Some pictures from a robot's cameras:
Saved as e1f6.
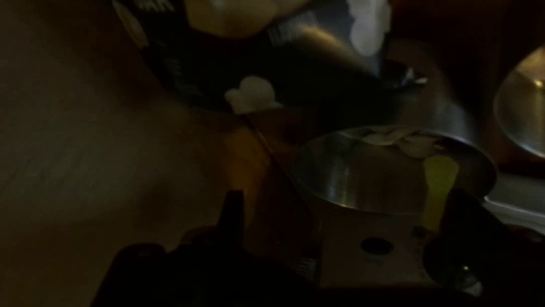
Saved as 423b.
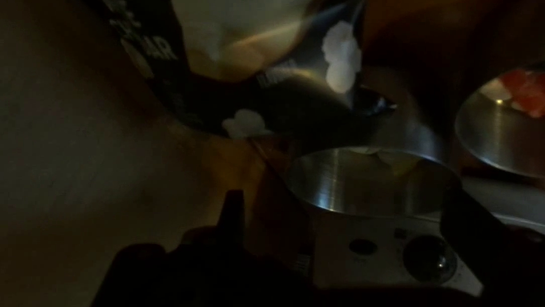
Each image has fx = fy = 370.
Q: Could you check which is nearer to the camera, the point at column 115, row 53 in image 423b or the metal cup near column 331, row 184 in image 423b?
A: The point at column 115, row 53 in image 423b
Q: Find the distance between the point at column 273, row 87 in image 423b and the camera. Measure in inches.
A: 4.6 inches
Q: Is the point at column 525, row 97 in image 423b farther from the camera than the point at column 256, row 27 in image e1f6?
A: Yes
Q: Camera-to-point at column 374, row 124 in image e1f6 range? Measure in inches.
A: 4.8 inches
